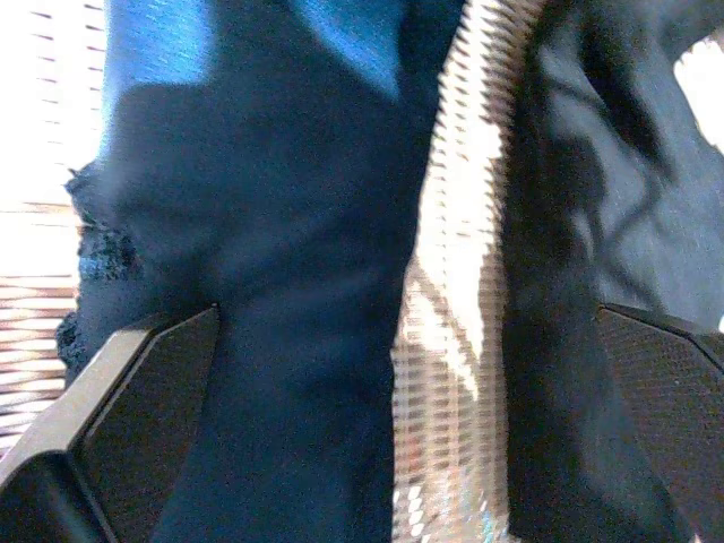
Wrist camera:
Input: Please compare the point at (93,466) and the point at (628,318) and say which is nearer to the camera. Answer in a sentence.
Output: Depth-wise, of the point at (93,466) and the point at (628,318), the nearer is the point at (93,466).
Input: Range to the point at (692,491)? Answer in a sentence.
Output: Looking through the camera, the point at (692,491) is about 0.080 metres away.
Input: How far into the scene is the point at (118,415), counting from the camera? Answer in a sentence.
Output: The point at (118,415) lies at roughly 0.066 metres from the camera.
